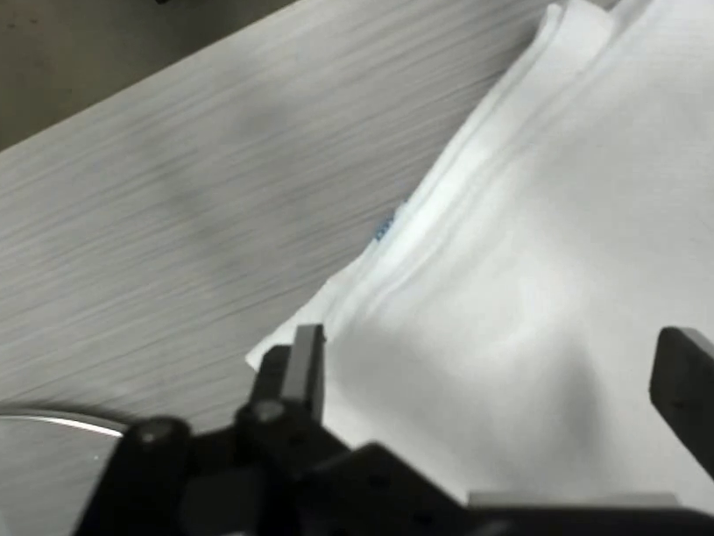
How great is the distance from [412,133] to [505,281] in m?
0.054

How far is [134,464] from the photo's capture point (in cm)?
9.9

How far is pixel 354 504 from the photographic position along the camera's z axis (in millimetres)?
87

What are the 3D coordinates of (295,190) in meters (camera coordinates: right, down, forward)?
(-0.020, -0.025, 0.206)

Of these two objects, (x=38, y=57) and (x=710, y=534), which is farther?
(x=38, y=57)

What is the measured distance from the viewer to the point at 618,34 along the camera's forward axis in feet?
0.572

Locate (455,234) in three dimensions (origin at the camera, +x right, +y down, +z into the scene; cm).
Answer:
(3.0, -1.0, 19.6)

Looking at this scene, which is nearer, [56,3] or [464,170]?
[464,170]

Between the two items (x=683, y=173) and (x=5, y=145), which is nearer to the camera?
(x=683, y=173)

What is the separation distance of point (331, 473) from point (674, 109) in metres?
0.145

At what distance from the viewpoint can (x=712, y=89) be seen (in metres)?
0.174

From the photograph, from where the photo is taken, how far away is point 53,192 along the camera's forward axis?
21.6 centimetres

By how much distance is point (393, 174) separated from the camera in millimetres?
201

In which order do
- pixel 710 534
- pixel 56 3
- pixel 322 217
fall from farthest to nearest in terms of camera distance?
pixel 56 3 → pixel 322 217 → pixel 710 534

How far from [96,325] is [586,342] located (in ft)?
0.554

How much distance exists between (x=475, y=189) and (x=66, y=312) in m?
0.150

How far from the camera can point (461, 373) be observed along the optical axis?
0.213 meters

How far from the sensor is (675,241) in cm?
19.0

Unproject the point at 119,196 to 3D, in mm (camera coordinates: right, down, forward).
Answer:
(-78, -24, 214)

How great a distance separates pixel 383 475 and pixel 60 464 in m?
0.205

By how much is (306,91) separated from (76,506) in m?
0.189

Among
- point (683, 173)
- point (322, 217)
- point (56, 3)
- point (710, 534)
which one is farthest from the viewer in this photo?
point (56, 3)

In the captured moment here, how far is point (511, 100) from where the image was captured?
186mm
